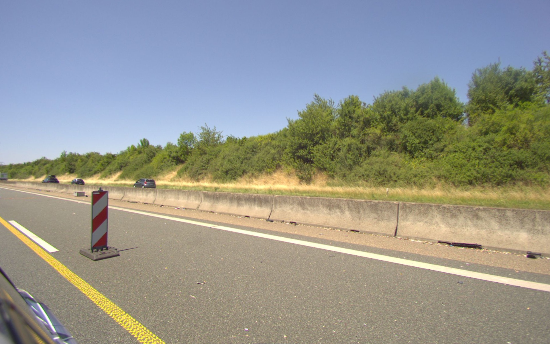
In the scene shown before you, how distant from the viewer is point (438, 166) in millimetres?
25611

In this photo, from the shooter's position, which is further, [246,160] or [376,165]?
[246,160]

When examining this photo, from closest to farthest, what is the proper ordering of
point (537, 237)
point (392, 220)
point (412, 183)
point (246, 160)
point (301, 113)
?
point (537, 237) → point (392, 220) → point (412, 183) → point (301, 113) → point (246, 160)

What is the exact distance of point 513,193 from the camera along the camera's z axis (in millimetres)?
19920

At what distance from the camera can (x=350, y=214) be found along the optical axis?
7.58 metres

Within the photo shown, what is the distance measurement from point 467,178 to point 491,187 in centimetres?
176

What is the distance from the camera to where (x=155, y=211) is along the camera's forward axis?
37.9ft

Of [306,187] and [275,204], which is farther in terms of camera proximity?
[306,187]

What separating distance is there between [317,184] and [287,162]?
8.79 meters

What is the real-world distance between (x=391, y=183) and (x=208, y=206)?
19.7 metres

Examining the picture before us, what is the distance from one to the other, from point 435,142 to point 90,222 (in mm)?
29375

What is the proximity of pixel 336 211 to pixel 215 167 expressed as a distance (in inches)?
1560

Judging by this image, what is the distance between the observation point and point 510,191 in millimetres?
20710

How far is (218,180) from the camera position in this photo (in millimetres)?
43754

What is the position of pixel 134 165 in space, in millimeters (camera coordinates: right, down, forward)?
(-33262, -1304, 69590)

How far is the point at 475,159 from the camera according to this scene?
926 inches

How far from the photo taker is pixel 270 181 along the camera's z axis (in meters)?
37.6

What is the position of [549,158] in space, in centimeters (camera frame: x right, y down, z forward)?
(2089, -93, 2142)

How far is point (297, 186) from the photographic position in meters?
34.1

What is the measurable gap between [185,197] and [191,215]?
256cm

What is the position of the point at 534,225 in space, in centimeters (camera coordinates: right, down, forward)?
(483, 97, 523)

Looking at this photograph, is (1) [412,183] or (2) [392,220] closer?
(2) [392,220]

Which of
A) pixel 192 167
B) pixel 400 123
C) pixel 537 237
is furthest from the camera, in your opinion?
pixel 192 167
